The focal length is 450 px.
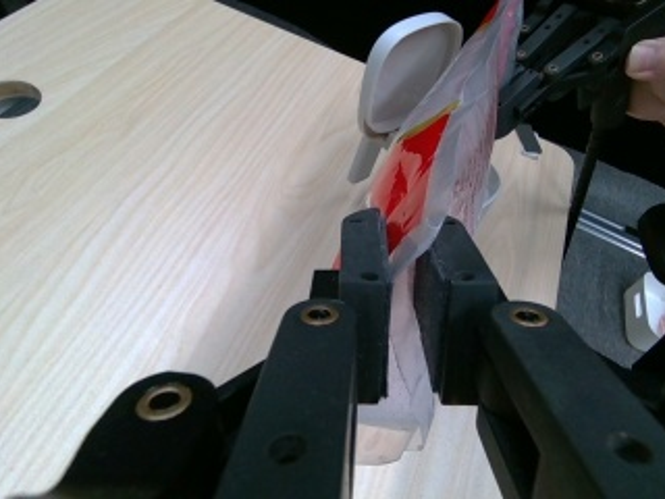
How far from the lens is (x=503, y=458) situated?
0.07m

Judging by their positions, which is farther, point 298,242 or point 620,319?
point 620,319

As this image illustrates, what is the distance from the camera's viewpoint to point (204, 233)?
372mm

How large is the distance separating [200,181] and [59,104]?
152mm

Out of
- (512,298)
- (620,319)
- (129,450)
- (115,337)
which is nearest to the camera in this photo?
(129,450)

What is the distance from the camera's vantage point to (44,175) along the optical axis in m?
0.38

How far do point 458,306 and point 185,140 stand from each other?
392 millimetres

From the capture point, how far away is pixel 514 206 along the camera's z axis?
43.8cm

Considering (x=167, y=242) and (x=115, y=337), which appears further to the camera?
(x=167, y=242)

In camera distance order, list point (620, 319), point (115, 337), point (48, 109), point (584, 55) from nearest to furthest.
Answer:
point (584, 55) < point (115, 337) < point (48, 109) < point (620, 319)

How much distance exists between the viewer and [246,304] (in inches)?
13.53

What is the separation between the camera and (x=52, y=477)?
27.1 centimetres

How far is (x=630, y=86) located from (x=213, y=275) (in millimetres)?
330

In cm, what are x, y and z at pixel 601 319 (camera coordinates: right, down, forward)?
(69.8, 18.1, 111.3)

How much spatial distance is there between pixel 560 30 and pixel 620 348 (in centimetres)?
108.2

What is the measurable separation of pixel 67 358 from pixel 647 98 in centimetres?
43.0

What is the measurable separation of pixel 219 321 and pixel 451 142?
0.27m

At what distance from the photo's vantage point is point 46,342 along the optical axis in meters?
0.31

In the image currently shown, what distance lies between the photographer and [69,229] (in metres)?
0.36

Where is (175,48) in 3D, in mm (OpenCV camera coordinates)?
(-165, -212, 490)

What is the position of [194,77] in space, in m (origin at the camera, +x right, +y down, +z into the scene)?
(-0.140, -0.175, 0.471)

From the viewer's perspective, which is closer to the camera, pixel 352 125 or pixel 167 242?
pixel 167 242

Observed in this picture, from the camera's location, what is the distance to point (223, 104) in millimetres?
455
